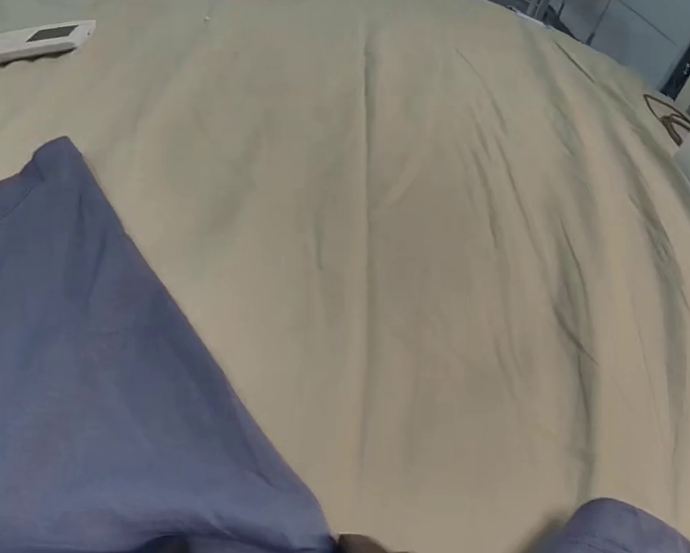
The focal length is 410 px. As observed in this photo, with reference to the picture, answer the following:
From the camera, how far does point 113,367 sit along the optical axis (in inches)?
4.37

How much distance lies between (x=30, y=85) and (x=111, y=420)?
0.790ft

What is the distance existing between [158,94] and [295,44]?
0.11 metres

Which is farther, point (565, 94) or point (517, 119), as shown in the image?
point (565, 94)

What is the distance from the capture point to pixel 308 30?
287mm

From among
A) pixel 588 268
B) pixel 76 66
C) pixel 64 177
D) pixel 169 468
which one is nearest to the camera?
pixel 169 468

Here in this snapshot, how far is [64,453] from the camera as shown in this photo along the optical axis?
9.1cm

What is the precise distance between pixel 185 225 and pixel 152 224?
1.3 centimetres

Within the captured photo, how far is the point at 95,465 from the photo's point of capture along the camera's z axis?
0.09 metres

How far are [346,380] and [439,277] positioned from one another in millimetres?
60

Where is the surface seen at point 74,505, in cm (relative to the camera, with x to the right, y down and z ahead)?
(-7.5, 6.2, 8.3)

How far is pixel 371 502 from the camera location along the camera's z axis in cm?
10.6

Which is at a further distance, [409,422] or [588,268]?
[588,268]

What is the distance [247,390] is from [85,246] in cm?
8.5

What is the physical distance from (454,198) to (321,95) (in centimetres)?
9.6

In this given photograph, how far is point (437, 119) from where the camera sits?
235mm

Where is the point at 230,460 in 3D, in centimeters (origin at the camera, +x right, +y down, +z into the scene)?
(-3.2, 5.2, 10.4)

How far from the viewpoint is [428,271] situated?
161 millimetres

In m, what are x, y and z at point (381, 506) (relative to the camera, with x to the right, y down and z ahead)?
(0.013, 0.065, 0.106)

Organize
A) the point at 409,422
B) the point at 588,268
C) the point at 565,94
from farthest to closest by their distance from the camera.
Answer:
the point at 565,94
the point at 588,268
the point at 409,422

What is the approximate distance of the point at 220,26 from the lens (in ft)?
0.89

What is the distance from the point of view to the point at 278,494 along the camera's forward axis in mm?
100

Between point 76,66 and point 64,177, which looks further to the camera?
point 76,66
